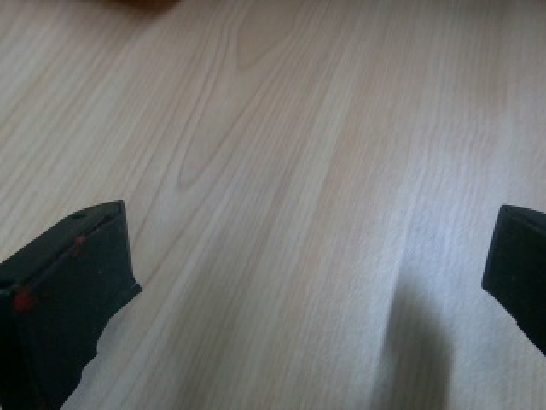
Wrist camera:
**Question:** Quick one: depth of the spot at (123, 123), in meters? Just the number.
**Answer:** 0.144

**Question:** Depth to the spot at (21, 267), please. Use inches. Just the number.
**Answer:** 2.5

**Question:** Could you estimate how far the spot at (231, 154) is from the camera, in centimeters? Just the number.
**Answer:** 13.7

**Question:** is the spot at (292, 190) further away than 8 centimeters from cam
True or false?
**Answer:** true

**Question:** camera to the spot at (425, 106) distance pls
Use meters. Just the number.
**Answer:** 0.146

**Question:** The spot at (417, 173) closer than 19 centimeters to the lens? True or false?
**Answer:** true

